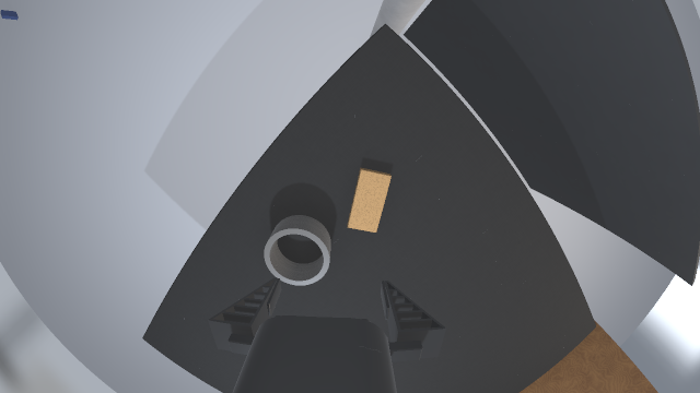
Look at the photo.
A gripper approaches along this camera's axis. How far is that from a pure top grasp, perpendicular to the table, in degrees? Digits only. 18
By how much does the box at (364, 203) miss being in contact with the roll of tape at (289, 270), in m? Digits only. 0.032
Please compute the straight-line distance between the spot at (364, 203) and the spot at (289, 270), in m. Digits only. 0.152
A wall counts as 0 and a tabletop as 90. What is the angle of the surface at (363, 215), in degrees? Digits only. 90
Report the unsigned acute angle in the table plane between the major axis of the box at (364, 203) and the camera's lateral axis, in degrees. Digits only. 78
